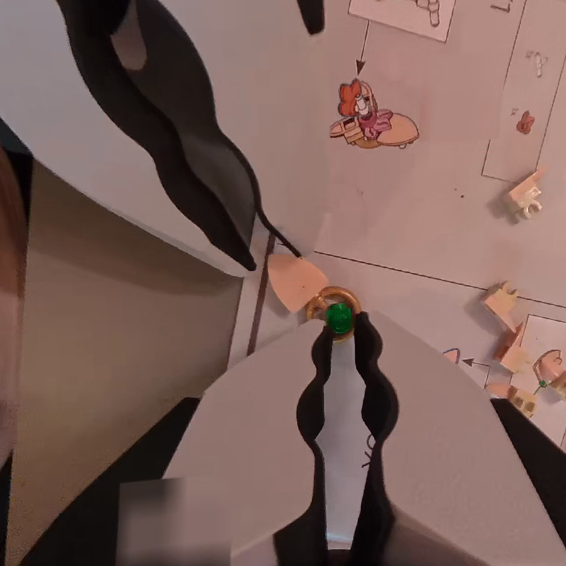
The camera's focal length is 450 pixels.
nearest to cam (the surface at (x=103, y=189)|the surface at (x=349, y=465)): the surface at (x=103, y=189)
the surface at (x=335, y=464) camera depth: 151 mm
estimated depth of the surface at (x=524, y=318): 144 mm
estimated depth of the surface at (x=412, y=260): 150 mm
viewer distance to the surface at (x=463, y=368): 147 mm
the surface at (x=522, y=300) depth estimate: 144 mm
